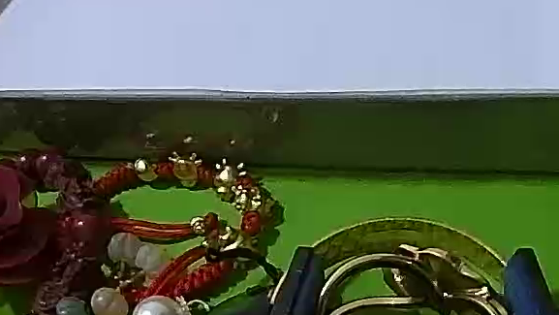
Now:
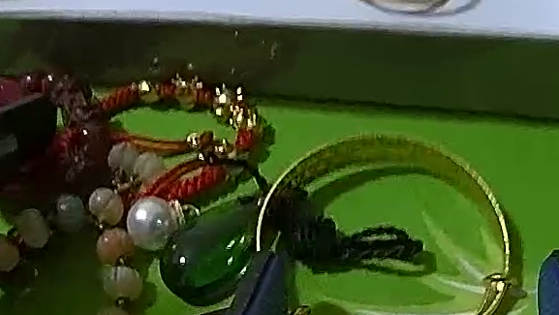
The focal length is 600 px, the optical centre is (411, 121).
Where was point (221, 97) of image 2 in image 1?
[222, 174]
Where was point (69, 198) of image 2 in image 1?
[69, 301]
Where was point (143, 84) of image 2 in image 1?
[140, 163]
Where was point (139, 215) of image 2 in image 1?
out of view
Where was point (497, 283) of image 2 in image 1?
out of view
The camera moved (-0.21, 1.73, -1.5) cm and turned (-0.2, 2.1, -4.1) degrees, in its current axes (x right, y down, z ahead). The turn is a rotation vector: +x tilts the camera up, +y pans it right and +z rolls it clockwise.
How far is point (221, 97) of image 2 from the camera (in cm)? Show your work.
In image 1: (222, 174)
Lens distortion: too large to triangulate
Estimated depth ≈ 17.5 cm
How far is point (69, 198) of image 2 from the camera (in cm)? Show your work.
In image 1: (69, 301)
Lens distortion: too large to triangulate
Estimated depth ≈ 13.7 cm
